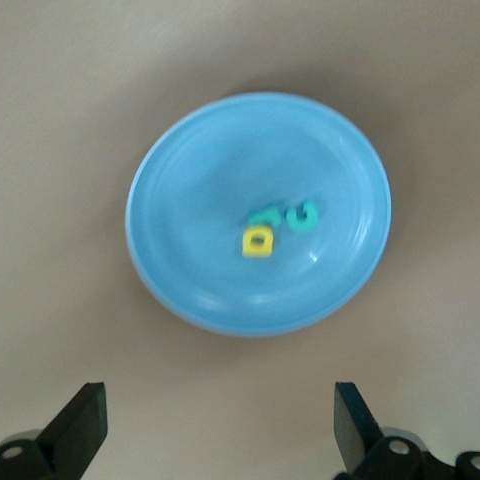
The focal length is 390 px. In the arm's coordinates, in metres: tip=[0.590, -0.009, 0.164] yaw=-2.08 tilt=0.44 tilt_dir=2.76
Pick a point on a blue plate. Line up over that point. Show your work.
Blue plate: at (250, 152)
Going straight down, the gripper lands at: (219, 220)
Offset right in the image ≈ 0.025 m
Offset up in the image ≈ 0.053 m
Image right, in the arm's axes = (cos(yaw), sin(yaw)) = (cos(-2.08), sin(-2.08)) = (-0.487, -0.873)
Image up, in the arm's axes = (-sin(yaw), cos(yaw)) = (0.873, -0.487)
Move = offset right × image right + offset up × image up = 0.025 × (-0.487, -0.873) + 0.053 × (0.873, -0.487) = (0.034, -0.048) m
New position = tip + move = (0.590, -0.009) + (0.034, -0.048) = (0.624, -0.057) m
Length of the move = √(0.034² + (-0.048)²) = 0.059 m
Lined up before the move (within 0.02 m)? 0.059 ≥ 0.02, so no
